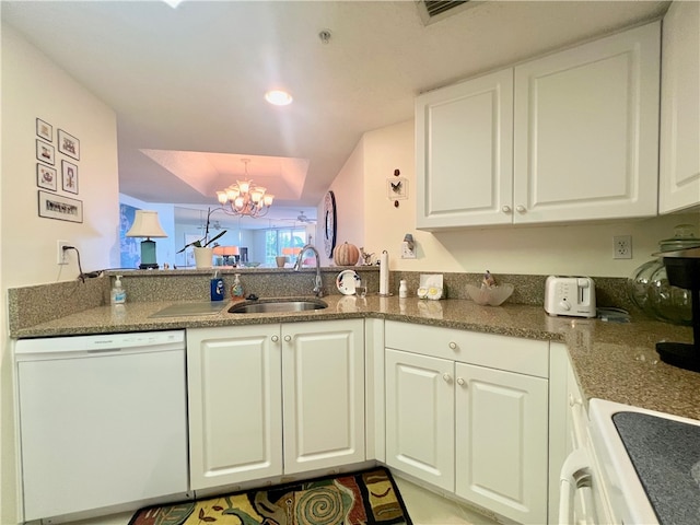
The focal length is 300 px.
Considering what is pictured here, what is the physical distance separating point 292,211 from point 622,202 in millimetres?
6550

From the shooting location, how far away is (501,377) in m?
1.19

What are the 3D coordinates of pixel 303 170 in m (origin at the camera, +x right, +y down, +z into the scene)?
(-0.58, -1.15, 3.70)

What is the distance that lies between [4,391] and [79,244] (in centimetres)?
74

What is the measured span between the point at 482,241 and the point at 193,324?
1.65m

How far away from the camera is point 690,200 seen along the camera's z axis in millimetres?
970

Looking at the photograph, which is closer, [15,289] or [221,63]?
[15,289]

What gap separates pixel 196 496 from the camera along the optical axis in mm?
1419

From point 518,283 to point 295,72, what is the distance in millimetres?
1660

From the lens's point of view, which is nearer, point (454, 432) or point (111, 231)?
point (454, 432)

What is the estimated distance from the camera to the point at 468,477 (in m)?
1.29

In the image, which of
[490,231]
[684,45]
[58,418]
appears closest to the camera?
[684,45]

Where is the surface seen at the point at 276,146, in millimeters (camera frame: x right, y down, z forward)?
(-634, -1000, 2541)

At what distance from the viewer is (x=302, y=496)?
144 cm

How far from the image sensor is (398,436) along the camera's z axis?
4.84 feet

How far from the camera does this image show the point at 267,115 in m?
1.95

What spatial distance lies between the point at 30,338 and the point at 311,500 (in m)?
1.39

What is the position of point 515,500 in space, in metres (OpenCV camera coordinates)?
(0.66, 0.95, 1.19)

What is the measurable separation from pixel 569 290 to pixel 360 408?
45.3 inches

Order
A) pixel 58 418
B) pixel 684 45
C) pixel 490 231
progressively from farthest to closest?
pixel 490 231 > pixel 58 418 > pixel 684 45

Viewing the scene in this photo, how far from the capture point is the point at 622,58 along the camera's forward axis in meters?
1.21

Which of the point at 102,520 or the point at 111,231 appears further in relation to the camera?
the point at 111,231

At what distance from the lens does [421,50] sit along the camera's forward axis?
1.35m
